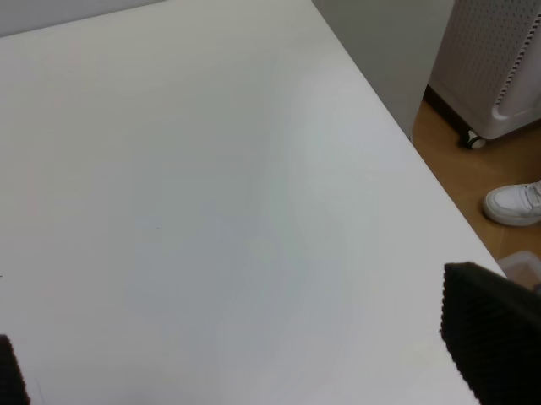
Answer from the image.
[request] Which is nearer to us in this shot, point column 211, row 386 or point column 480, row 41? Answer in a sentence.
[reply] Between point column 211, row 386 and point column 480, row 41, the one that comes first in depth is point column 211, row 386.
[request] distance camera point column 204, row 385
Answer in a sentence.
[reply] The range from the camera to point column 204, row 385 is 31.6cm.
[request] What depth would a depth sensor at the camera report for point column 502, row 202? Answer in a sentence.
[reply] The range from the camera to point column 502, row 202 is 116.7cm.
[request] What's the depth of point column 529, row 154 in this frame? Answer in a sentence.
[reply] The distance from the camera to point column 529, row 154 comes out to 133.5cm.
